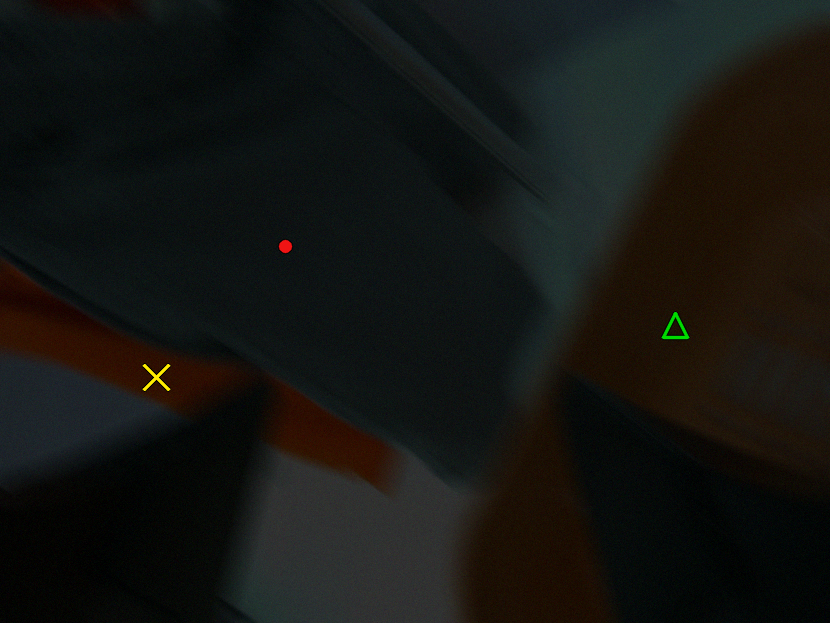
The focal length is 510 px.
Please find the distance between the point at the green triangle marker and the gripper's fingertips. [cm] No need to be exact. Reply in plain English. About 27 cm straight-line.
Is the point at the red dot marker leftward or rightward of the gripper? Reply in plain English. left
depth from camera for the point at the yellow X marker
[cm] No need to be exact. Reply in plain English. Depth: 41 cm.
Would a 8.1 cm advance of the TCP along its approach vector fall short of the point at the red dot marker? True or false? true
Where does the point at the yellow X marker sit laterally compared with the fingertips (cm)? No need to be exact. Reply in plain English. 21 cm to the left or so.
